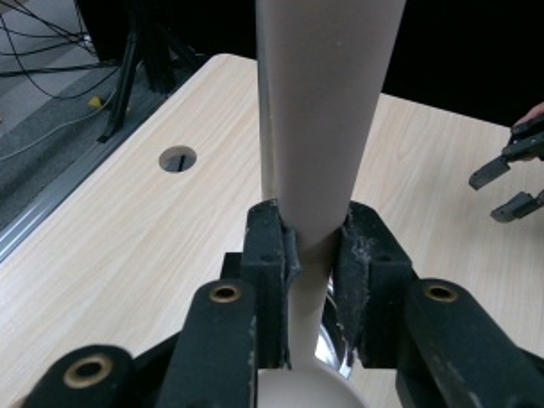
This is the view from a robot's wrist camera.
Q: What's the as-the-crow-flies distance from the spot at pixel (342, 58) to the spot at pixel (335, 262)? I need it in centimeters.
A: 6.1 cm
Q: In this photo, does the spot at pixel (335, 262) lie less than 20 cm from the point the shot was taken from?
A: yes
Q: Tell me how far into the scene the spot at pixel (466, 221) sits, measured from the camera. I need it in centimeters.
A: 45.0 cm
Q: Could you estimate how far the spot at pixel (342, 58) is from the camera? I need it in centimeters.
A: 5.9 cm
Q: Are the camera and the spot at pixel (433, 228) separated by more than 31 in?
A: no
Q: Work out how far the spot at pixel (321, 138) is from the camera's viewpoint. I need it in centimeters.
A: 7.2 cm
